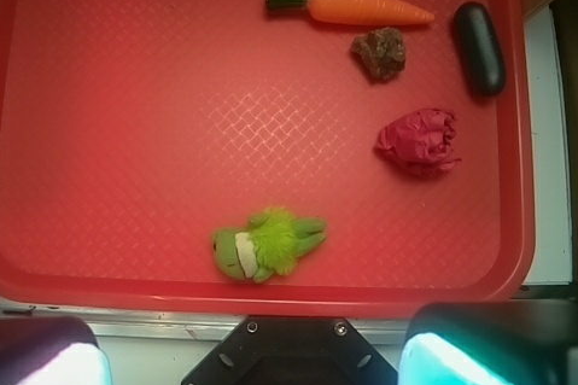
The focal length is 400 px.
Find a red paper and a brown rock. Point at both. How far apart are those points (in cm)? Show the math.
Red paper: at (419, 140), depth: about 25.1 cm
Brown rock: at (379, 54), depth: about 27.4 cm
Gap in the image plane: about 6.5 cm
Depth gap = 27.4 - 25.1 = 2.3 cm
Distance = sqrt(gap in the image plane^2 + depth gap^2) = sqrt(6.5^2 + 2.3^2) = 6.9 cm
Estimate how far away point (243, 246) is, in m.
0.255
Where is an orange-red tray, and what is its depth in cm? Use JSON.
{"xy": [141, 103], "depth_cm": 30.1}
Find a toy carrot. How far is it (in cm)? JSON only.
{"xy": [351, 3], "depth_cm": 28.5}
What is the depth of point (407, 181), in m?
0.291
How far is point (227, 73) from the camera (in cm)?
30.2
